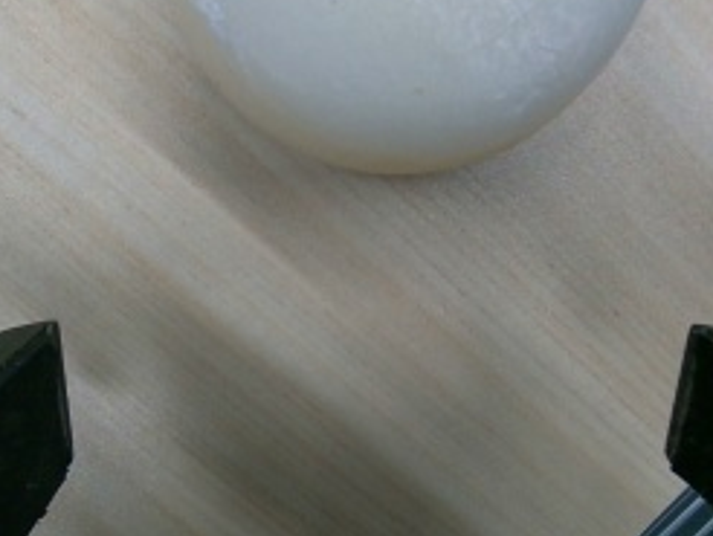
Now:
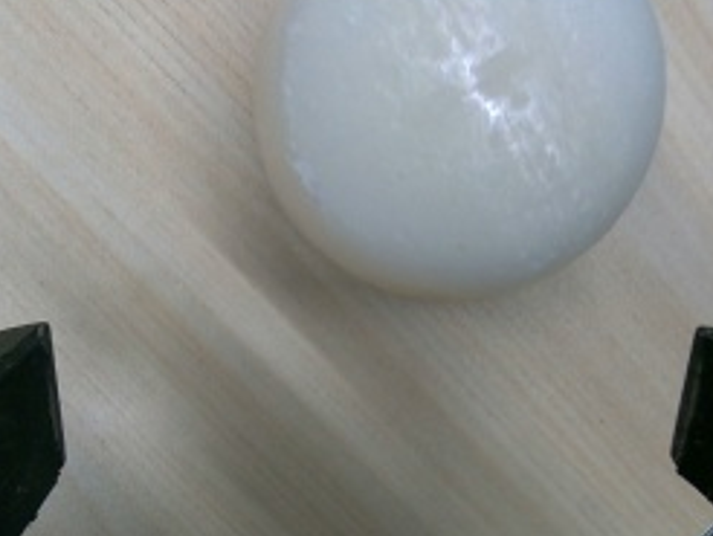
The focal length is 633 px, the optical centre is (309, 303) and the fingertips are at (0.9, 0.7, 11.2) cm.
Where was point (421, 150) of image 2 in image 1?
out of view
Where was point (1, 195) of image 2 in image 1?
out of view
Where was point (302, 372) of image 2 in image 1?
[263, 280]
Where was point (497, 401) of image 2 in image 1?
[492, 298]
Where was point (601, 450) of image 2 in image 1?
[616, 345]
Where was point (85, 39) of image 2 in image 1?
out of view
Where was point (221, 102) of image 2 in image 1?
out of view
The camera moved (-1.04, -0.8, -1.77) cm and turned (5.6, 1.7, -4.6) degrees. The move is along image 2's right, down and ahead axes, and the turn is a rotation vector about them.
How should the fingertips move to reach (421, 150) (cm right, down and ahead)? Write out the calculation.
Same point in image 1: out of view, so can't triangulate
Depth by eye ≈ 9.1 cm
Right of the camera = (x − centre x) × depth / focal length = (421 − 309) × 9.1 / 633 = 1.6 cm
Down from the camera = (y − centre y) × depth / focal length = (150 − 303) × 9.1 / 633 = -2.2 cm
From the fingertips = (right, down, depth) − fingertips = (1.6, -2.2, 9.1) − (0.9, 0.7, 11.2) = (0.7, -2.9, -2.1) cm
Between the fingers? no
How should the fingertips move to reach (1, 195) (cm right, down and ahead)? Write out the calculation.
Same point in image 1: out of view, so can't triangulate
Depth by eye ≈ 12.3 cm
Right of the camera = (x − centre x) × depth / focal length = (1 − 309) × 12.3 / 633 = -6.0 cm
Down from the camera = (y − centre y) × depth / focal length = (195 − 303) × 12.3 / 633 = -2.1 cm
From the fingertips = (right, down, depth) − fingertips = (-6.0, -2.1, 12.3) − (0.9, 0.7, 11.2) = (-6.9, -2.8, 1.1) cm
Between the fingers? no
